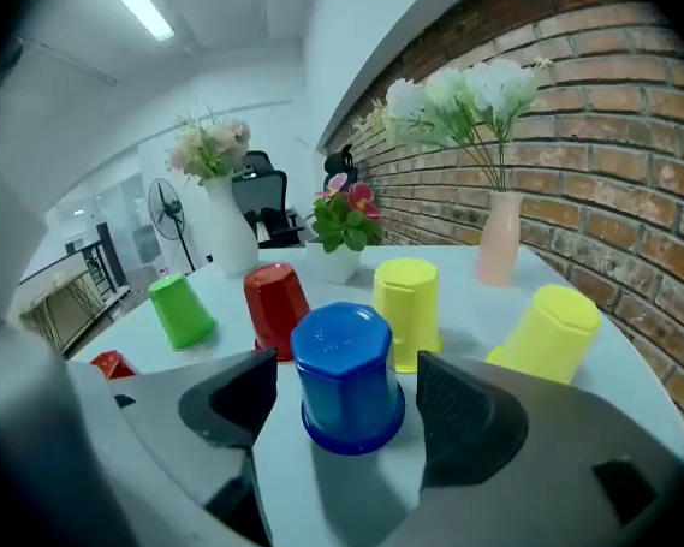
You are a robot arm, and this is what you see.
Q1. Of the spot at pixel [346, 223] and the spot at pixel [287, 189], which lies nearer to the camera?
A1. spot at pixel [346, 223]

Q2. Distance of the spot at pixel [510, 291] from the lens, in meters? Round it.
A2. 0.20

Q3. How far is the spot at pixel [191, 333] from me, looking through this camera, in meters? Round it.
A3. 0.18

Q4. Is the distance from the camera to the spot at pixel [325, 286] smaller than the distance from the camera to the spot at pixel [381, 177]?
A4. Yes.

Q5. Is it more than 3 m from the camera to the spot at pixel [267, 152]?
A5. No.

Q6. Estimate the real-world distance between the spot at pixel [191, 333] and the spot at pixel [287, 189]. (in meters) Round it.
A6. 2.42

